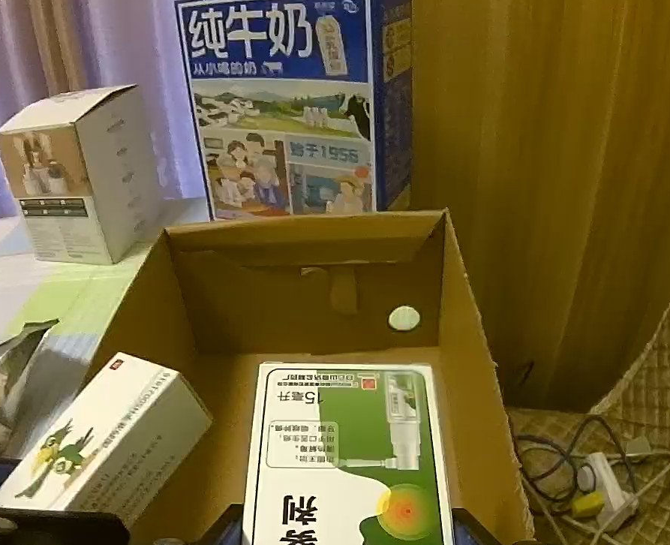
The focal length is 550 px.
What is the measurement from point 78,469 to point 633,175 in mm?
757

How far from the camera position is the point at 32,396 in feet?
1.47

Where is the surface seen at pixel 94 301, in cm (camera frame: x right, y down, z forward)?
(-25.5, 2.3, 56.4)

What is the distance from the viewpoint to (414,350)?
1.510ft

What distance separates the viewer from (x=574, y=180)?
70.7 cm

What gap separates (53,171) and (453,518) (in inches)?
22.92

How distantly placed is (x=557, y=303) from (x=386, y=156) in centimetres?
43.2

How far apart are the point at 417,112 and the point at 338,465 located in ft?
1.97

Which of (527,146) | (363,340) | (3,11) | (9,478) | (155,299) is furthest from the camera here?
(3,11)

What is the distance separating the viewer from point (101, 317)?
0.54 metres

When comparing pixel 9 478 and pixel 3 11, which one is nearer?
pixel 9 478

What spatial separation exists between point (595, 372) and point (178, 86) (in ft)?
4.13

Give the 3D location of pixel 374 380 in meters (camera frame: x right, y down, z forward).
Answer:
(0.011, 0.030, 0.153)

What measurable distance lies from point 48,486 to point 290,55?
45.6 cm

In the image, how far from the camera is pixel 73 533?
0.13 metres

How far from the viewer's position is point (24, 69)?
4.469ft

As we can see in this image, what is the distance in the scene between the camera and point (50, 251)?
24.84 inches

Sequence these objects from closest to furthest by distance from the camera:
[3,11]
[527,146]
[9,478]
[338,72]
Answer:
[9,478] → [338,72] → [527,146] → [3,11]

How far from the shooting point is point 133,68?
4.672 feet

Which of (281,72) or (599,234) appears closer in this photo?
(281,72)

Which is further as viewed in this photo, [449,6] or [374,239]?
[449,6]

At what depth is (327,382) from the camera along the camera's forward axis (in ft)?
0.50

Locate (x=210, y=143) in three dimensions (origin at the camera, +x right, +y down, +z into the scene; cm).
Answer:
(-13.7, -14.8, 61.1)
